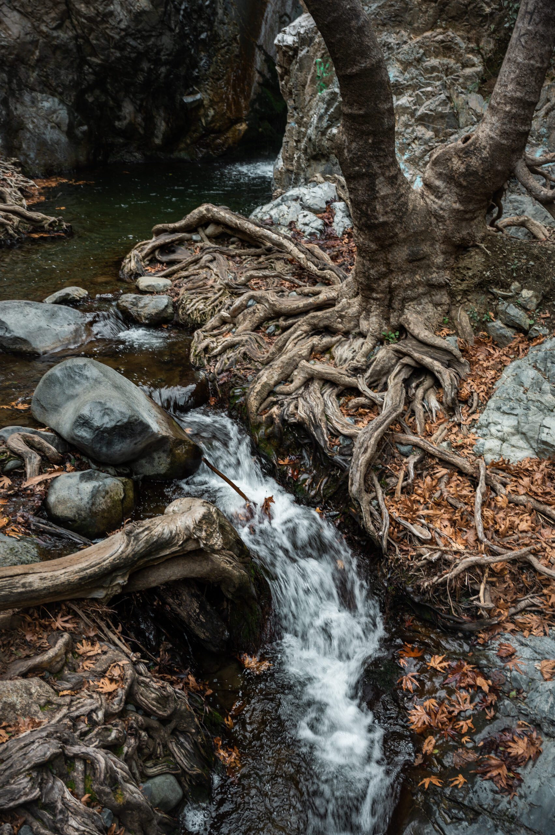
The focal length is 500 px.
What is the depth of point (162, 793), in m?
3.529
